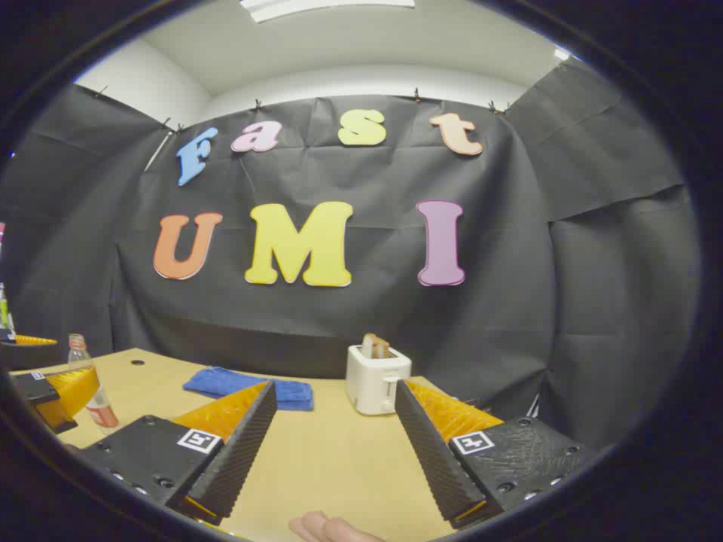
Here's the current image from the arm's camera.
Prompt: how far the spot at x=390, y=268 from the toaster located at x=376, y=376
Give it in cm. A rough figure will do. Number only.
Response: 37

Prompt: how far the spot at x=508, y=174 from the spot at x=209, y=299
Give it in cm. A rough figure will do. Number only.
Response: 121

Prompt: how far the spot at x=331, y=442 from the spot at x=477, y=129
Give it in cm. A rough figure will do. Number only.
Response: 130

